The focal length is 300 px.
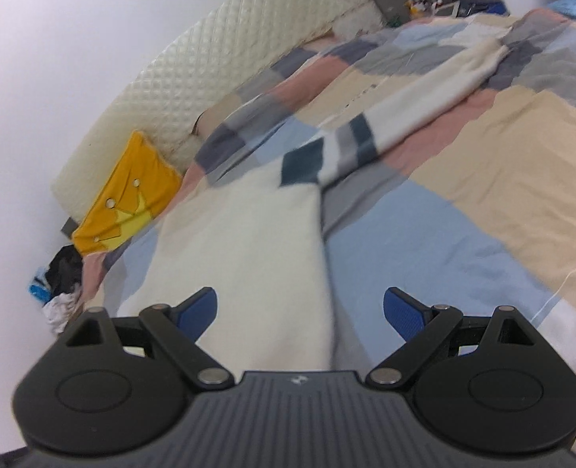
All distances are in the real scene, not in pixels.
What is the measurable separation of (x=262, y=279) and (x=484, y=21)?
820mm

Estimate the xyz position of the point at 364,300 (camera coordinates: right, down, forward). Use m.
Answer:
(0.075, 0.067, 0.280)

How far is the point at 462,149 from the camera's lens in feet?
1.042

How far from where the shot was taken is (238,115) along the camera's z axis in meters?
0.887

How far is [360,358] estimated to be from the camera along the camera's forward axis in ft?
0.792

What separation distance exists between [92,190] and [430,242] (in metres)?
1.419

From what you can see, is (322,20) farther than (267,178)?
Yes

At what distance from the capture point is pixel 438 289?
0.230 m

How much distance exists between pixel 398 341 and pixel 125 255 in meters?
0.950

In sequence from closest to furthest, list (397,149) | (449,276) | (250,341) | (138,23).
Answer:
(449,276), (250,341), (397,149), (138,23)

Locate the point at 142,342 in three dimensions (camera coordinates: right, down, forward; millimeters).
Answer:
(-47, 36, 83)

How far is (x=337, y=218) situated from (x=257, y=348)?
0.652ft

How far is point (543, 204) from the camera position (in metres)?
0.193

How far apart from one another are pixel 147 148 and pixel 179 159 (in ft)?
0.512

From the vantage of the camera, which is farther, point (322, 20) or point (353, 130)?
point (322, 20)

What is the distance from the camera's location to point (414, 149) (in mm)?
389

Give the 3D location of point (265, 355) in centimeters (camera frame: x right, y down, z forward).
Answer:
(-2.4, 12.2, 27.8)

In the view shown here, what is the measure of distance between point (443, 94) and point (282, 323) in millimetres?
433

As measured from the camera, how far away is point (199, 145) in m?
1.181

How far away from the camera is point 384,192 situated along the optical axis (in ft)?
1.216

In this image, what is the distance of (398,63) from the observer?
63.0 cm

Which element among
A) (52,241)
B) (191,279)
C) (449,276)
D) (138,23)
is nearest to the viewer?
(449,276)

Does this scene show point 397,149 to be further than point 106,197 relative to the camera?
No
